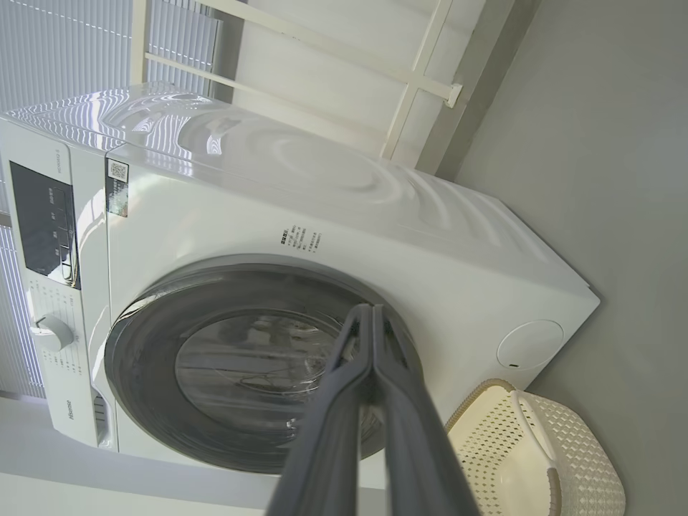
Of the spot at (117,59) and the spot at (405,233), nearest the camera position is the spot at (405,233).
The range from the camera to the spot at (534,433) is 40 cm.
Of the spot at (466,431) and the spot at (628,229), the one in front from the camera's view is the spot at (628,229).
